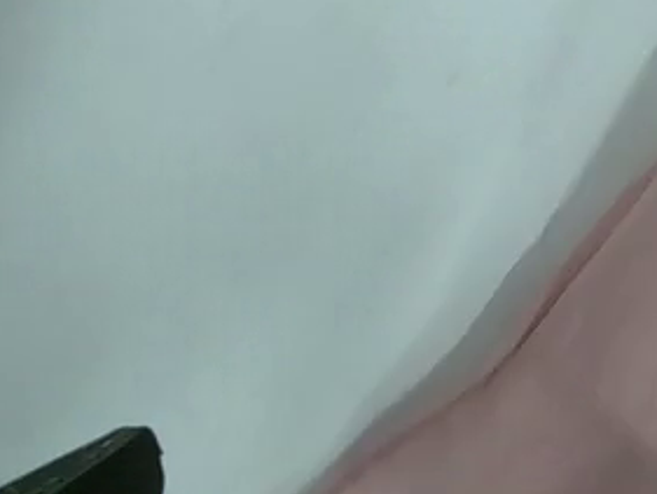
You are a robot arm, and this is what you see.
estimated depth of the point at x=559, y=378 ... 28 centimetres
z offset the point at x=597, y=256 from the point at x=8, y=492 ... 14 centimetres
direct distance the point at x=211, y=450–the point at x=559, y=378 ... 12 centimetres
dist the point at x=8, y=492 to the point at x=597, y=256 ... 19 centimetres
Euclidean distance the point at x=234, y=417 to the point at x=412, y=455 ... 6 centimetres
